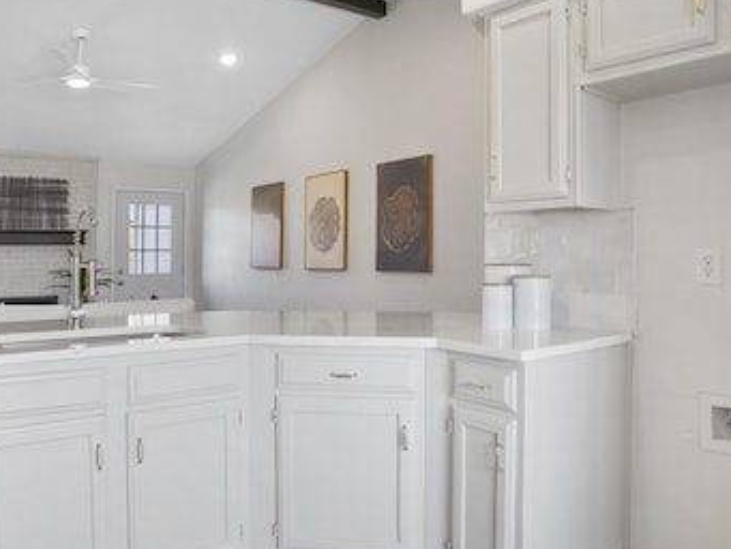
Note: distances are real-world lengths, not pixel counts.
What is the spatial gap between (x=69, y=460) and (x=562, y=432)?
161 centimetres

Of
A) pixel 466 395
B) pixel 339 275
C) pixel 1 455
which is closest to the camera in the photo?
pixel 1 455

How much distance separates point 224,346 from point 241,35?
4.26m

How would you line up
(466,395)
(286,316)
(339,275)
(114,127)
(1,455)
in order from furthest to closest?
(114,127)
(339,275)
(286,316)
(466,395)
(1,455)

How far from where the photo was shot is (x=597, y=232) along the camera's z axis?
2.86 meters

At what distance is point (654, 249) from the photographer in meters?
2.72

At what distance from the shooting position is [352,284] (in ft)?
20.6

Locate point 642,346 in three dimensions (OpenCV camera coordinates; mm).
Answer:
(1018, 266, 2757)

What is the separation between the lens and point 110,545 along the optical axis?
231 centimetres

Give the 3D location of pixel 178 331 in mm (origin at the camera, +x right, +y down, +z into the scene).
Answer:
(-732, 222, 2775)

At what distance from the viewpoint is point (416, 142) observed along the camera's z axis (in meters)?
5.61

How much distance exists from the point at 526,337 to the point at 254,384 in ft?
3.28

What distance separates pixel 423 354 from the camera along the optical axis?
103 inches

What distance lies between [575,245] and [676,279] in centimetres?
40

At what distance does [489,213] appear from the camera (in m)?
3.01

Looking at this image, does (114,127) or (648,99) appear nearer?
(648,99)

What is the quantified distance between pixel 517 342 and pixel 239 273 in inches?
229

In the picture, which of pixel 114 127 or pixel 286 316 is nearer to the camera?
pixel 286 316

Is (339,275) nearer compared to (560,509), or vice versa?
(560,509)

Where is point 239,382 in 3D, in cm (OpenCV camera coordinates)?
(-47, 40, 264)

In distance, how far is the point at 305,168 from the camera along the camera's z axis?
688cm

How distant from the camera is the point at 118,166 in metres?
8.50

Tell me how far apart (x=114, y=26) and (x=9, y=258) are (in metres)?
3.51
